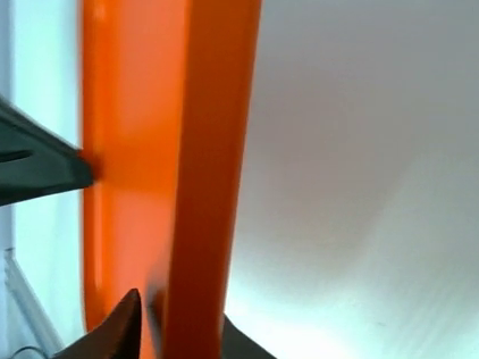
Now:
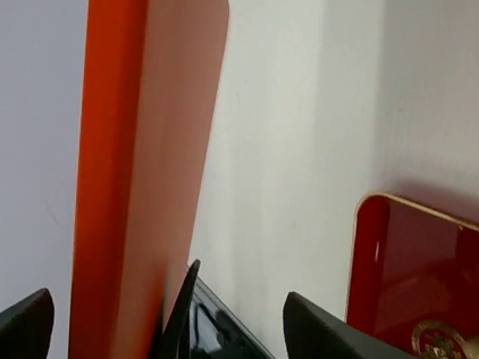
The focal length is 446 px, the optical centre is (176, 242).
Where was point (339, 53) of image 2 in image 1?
[305, 180]
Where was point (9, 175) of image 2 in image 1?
out of view
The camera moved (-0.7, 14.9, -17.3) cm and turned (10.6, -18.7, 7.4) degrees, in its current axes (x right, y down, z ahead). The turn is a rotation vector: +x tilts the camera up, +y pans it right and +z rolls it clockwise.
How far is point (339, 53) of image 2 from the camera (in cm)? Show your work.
In image 1: (305, 180)
Lens distortion: small
With the camera's turn undone = (305, 180) rotated by (-10.6, 18.7, -7.4) degrees = (477, 231)
Parallax in y = 231 − 53 = 178 px
Pixels from centre = 231 − 242 = -11 px
Depth = (focal length × move down − pixels from centre × move ahead) / parallax = (446 × 14.9 − (-11) × (-17.3)) / 178 = (6645.4 − 190.3) / 178 = 6455.1 / 178 = 36.3 cm
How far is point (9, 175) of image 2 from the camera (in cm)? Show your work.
In image 1: out of view, so can't triangulate
Depth by eye ≈ 74.7 cm
